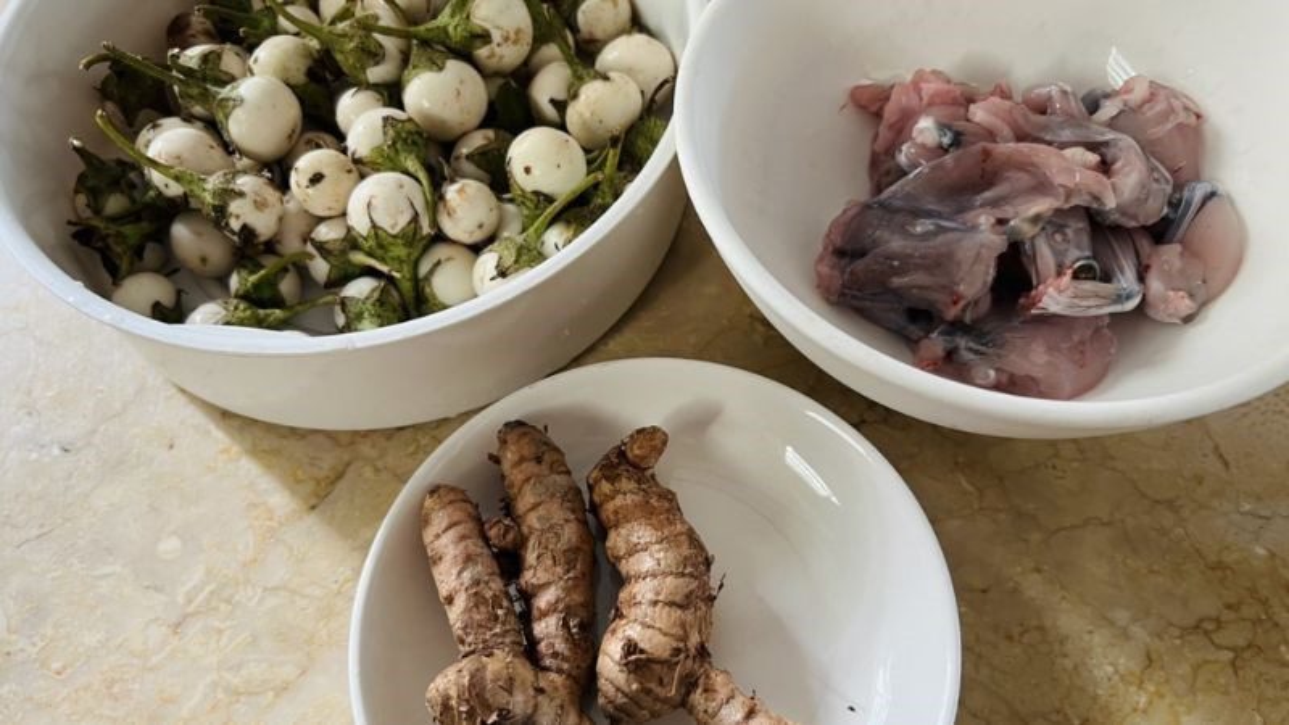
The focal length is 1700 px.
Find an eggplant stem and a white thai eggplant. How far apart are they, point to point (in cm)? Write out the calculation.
Eggplant stem: at (152, 71), depth ≈ 53.2 cm
White thai eggplant: at (216, 194), depth ≈ 51.0 cm
Gap in the image plane ≈ 4.8 cm
Depth gap = 53.2 - 51.0 = 2.2 cm
Distance = √(gap in the image plane² + depth gap²) = √(4.8² + 2.2²) = 5.3 cm
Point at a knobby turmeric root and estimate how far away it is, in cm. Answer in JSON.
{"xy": [550, 550], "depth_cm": 46.1}
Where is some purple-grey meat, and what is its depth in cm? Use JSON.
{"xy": [944, 234], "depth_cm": 46.4}
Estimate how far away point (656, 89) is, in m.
0.539
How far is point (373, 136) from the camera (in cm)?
51.5
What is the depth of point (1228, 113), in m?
0.486
